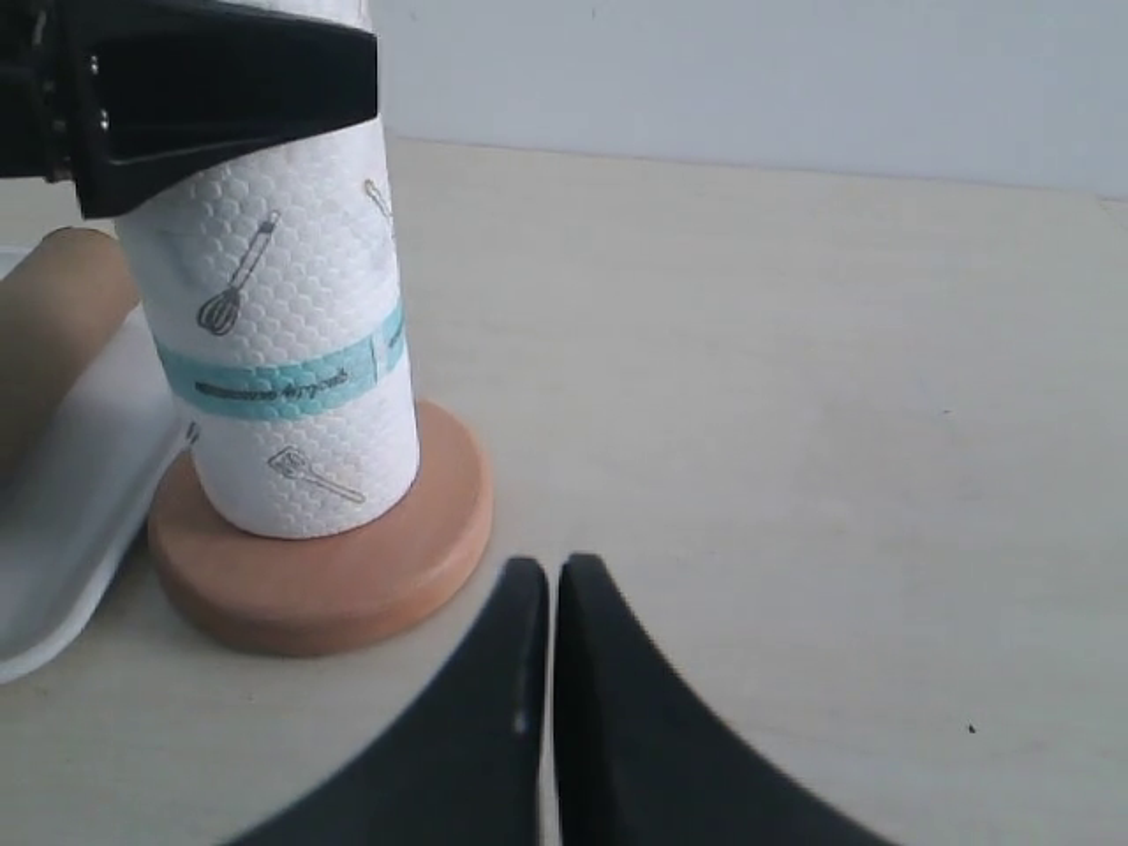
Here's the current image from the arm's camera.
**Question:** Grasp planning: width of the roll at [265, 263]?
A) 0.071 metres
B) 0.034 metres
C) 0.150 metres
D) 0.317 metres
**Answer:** A

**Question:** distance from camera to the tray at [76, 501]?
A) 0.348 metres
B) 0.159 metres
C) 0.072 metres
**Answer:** A

